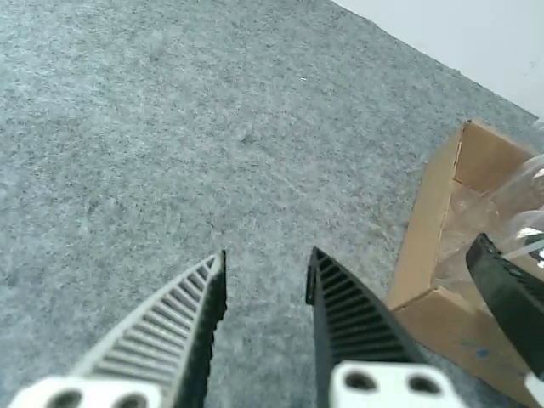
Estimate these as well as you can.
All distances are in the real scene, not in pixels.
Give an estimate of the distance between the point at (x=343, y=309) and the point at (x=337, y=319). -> Roughly 0.004 m
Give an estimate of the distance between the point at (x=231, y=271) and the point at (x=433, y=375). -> Roughly 0.144 m
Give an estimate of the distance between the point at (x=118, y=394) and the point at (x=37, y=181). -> Roughly 0.164 m
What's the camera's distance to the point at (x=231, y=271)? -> Roughly 0.210 m
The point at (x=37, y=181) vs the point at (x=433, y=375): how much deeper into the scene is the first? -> Roughly 0.125 m
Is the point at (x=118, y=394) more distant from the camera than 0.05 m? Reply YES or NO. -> YES
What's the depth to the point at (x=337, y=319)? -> Roughly 0.100 m
